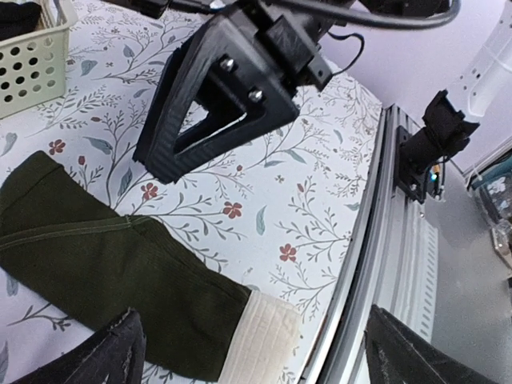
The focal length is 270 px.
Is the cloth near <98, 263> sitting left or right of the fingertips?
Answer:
left
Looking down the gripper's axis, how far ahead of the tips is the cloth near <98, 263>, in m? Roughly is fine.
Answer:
0.05
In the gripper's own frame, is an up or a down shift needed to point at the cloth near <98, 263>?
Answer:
down
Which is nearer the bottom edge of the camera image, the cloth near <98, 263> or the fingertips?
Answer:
the fingertips
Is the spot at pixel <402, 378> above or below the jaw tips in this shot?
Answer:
below
